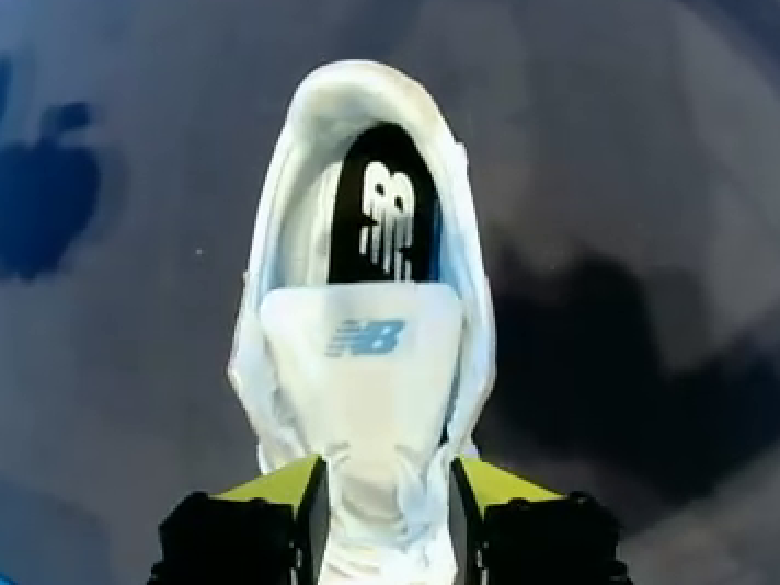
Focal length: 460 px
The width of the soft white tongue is 5.9 cm.
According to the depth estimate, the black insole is 21.8 cm from the camera.
